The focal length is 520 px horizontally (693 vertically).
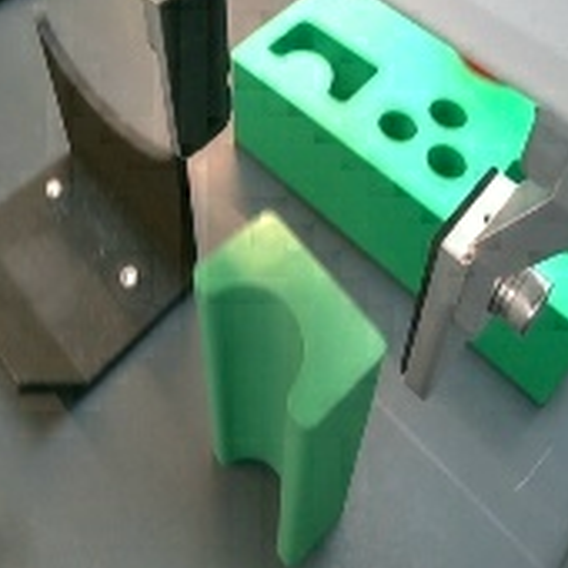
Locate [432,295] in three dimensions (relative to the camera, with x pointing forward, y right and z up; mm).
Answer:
(122, 35, -2)

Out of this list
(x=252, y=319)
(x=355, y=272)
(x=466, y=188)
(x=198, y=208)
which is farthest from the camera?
(x=198, y=208)

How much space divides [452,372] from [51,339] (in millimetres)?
211

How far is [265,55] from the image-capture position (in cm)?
32.3

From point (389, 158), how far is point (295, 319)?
138 millimetres

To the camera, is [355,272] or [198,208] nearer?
[355,272]

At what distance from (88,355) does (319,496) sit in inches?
5.49

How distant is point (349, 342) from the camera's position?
16.2 centimetres

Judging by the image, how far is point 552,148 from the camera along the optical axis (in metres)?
0.092

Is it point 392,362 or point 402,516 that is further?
point 392,362

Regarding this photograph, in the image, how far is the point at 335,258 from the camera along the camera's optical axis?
12.30 inches

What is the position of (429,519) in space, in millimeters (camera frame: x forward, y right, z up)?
(237, 68, -82)

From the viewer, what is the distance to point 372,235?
30.3 cm

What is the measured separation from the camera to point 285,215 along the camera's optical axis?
0.328 metres

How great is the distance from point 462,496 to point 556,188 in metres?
0.178

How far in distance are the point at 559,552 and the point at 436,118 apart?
189mm

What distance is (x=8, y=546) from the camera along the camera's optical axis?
225 millimetres

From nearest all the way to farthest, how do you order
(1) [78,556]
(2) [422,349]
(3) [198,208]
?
(2) [422,349], (1) [78,556], (3) [198,208]

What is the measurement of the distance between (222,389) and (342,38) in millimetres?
205

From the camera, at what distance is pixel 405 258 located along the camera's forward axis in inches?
11.50

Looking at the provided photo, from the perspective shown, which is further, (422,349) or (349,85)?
(349,85)

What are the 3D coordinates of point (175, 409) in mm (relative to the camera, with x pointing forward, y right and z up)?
(261, -55, -48)

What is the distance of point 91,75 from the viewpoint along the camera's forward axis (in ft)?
1.285
